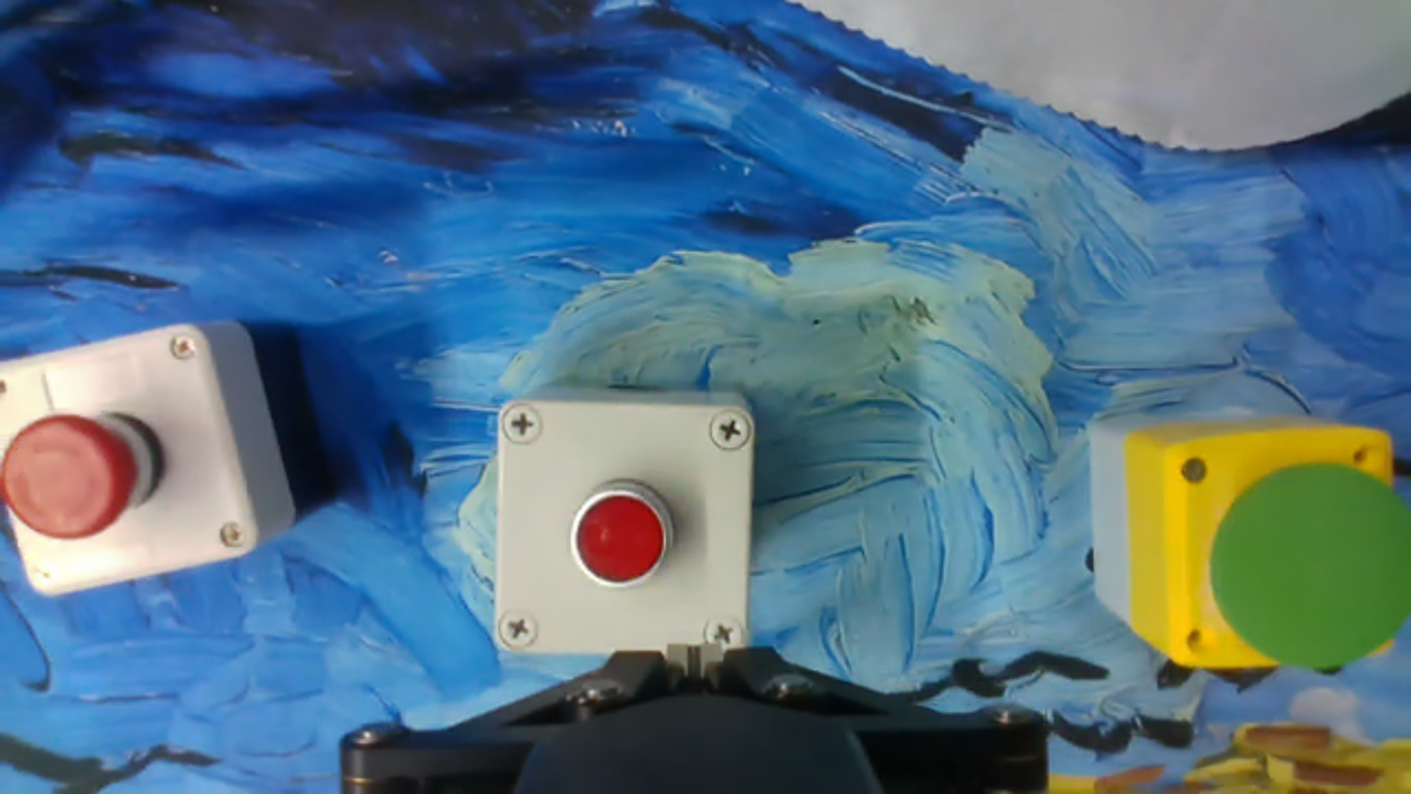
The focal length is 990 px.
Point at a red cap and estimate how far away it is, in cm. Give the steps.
Location: (71, 464)
Edge pixels: (14, 441), (119, 511)
Apparent size = sqrt((119 - 14)^2 + (511 - 441)^2) = 126 px
Real size: about 3.3 cm
Depth = focal length * real size / apparent size = 990 * 3.3 / 126 = 25.9 cm
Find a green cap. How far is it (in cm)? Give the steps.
Location: (1310, 554)
Edge pixels: (1310, 466), (1310, 667)
Apparent size = 667 - 466 = 201 px
Real size: about 5.9 cm
Depth = focal length * real size / apparent size = 990 * 5.9 / 201 = 29.1 cm
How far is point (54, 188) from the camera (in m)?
0.355
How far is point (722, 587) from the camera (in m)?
0.288
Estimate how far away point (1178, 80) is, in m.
0.349
